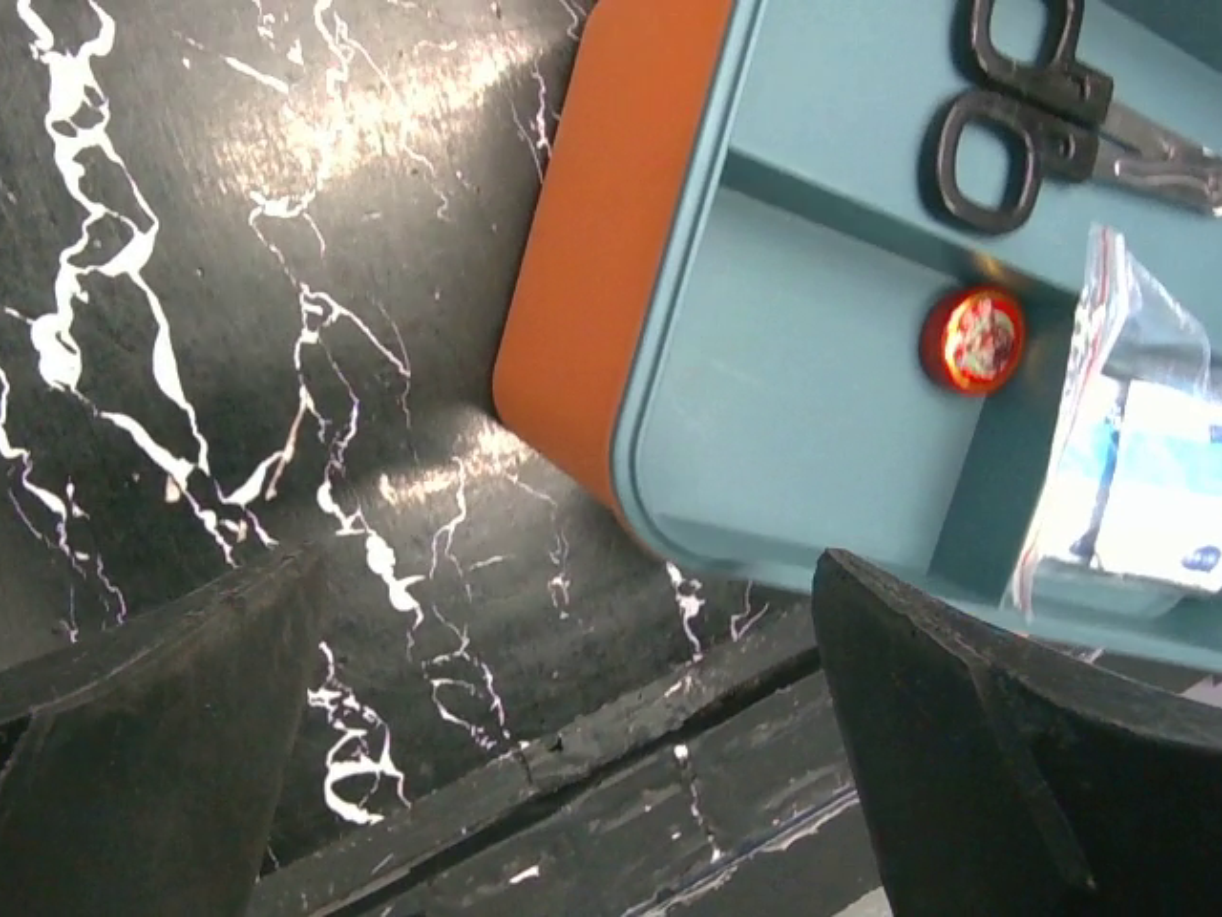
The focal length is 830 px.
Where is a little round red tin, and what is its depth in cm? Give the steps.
Location: (972, 339)
Opposite edges: (972, 289), (972, 394)
Apparent size = 394 - 289 = 105 px
True size ≈ 2.5 cm
Distance from the camera = focal length × true size / apparent size = 830 × 2.5 / 105 = 19.8 cm
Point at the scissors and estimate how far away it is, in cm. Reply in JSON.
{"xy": [1047, 106], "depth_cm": 19.3}
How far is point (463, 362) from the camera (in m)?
0.269
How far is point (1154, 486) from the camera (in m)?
0.218
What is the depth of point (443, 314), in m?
0.264
